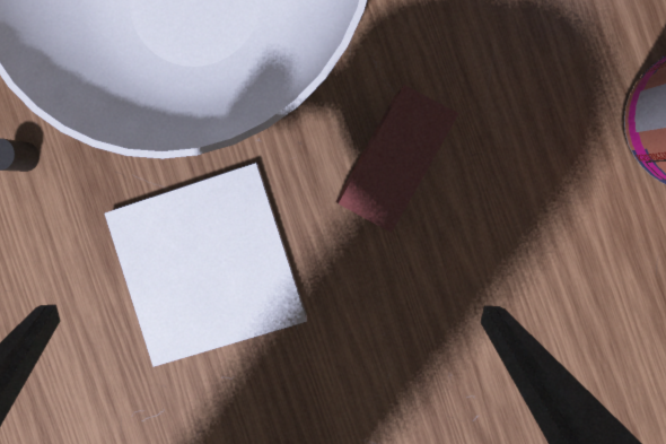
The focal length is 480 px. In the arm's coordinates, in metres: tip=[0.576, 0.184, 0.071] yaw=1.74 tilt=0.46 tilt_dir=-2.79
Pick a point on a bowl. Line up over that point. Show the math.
Bowl: at (166, 6)
Spot straight below the gripper: (294, 241)
Gap right in the picture ≈ -0.072 m
Gap up in the picture ≈ 0.131 m
Picture right, in the arm's axes = (cos(yaw), sin(yaw)) = (cos(1.74), sin(1.74)) = (-0.168, 0.986)
Picture up, in the arm's axes = (-sin(yaw), cos(yaw)) = (-0.986, -0.168)
Move = gap right × picture right + gap up × picture up = -0.072 × (-0.168, 0.986) + 0.131 × (-0.986, -0.168) = (-0.117, -0.093) m
Target = tip + move = (0.576, 0.184) + (-0.117, -0.093) = (0.459, 0.091) m
Distance to move = √((-0.117)² + (-0.093)²) = 0.149 m
Already lined up (within 0.02 m)? 0.149 ≥ 0.02, so no
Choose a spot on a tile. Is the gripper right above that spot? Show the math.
Tile: at (206, 266)
Spot straight below the gripper: (294, 241)
Gap right in the picture ≈ -0.048 m
Gap up in the picture ≈ -0.013 m
Picture right, in the arm's axes = (cos(yaw), sin(yaw)) = (cos(1.74), sin(1.74)) = (-0.168, 0.986)
Picture up, in the arm's axes = (-sin(yaw), cos(yaw)) = (-0.986, -0.168)
Move = gap right × picture right + gap up × picture up = -0.048 × (-0.168, 0.986) + (-0.013) × (-0.986, -0.168) = (0.021, -0.045) m
Target = tip + move = (0.576, 0.184) + (0.021, -0.045) = (0.597, 0.139) m
Distance to move = √(0.021² + (-0.045)²) = 0.050 m
Lined up (within 0.02 m)? 0.050 ≥ 0.02, so no
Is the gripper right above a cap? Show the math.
Cap: at (11, 155)
Spot straight below the gripper: (294, 241)
Gap right in the picture ≈ -0.151 m
Gap up in the picture ≈ 0.047 m
Picture right, in the arm's axes = (cos(yaw), sin(yaw)) = (cos(1.74), sin(1.74)) = (-0.168, 0.986)
Picture up, in the arm's axes = (-sin(yaw), cos(yaw)) = (-0.986, -0.168)
Move = gap right × picture right + gap up × picture up = -0.151 × (-0.168, 0.986) + 0.047 × (-0.986, -0.168) = (-0.021, -0.157) m
Target = tip + move = (0.576, 0.184) + (-0.021, -0.157) = (0.555, 0.027) m
Distance to move = √((-0.021)² + (-0.157)²) = 0.158 m
Lined up (within 0.02 m)? 0.158 ≥ 0.02, so no
